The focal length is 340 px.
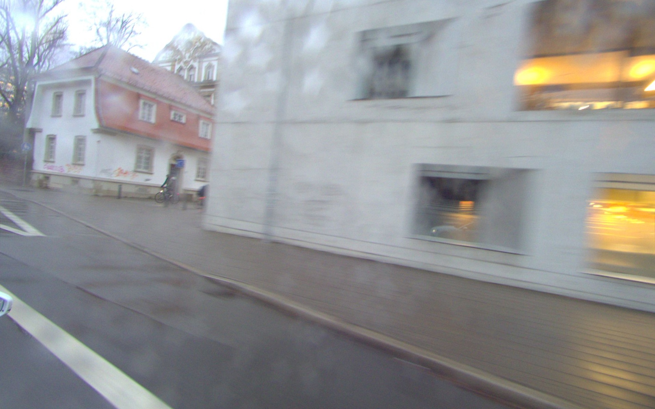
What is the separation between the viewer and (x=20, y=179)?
25.6 m

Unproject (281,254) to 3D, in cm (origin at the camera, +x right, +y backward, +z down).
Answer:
(-133, -939, 109)

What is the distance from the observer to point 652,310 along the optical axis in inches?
265

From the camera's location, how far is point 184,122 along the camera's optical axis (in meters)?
28.1

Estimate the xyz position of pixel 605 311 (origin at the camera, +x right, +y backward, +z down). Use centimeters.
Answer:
(540, -658, 184)

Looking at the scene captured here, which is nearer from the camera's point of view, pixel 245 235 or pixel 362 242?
pixel 362 242

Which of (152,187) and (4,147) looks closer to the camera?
(152,187)

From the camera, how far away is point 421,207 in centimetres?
943

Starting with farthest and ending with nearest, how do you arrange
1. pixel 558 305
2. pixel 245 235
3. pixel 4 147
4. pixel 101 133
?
pixel 4 147 → pixel 101 133 → pixel 245 235 → pixel 558 305

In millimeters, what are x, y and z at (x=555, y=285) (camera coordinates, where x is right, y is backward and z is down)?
(5042, -7491, 1547)

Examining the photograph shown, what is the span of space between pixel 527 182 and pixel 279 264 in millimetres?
6069

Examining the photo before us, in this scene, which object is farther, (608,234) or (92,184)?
(92,184)

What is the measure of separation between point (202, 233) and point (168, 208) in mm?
9440

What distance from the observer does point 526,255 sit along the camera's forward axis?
775 centimetres

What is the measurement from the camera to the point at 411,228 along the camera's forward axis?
909 cm

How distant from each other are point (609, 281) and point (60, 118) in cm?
3175

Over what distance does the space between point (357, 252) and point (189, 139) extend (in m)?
23.6

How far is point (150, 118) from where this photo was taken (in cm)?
2545

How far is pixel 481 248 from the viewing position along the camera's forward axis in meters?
8.19

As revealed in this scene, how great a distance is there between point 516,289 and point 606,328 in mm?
2275

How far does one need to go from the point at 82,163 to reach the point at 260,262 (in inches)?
883

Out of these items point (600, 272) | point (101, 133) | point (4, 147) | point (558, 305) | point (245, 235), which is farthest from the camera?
point (4, 147)

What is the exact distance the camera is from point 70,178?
23.6 meters
